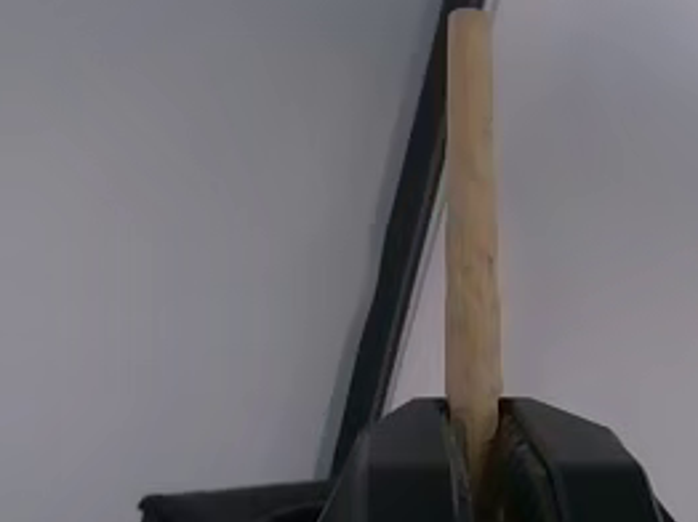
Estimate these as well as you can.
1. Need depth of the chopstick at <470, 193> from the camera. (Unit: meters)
~0.106 meters
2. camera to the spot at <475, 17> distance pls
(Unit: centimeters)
~11.7 centimeters
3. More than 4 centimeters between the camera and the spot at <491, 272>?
yes
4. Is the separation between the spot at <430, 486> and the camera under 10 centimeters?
yes
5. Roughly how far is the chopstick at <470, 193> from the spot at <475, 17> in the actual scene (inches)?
~0.9 inches
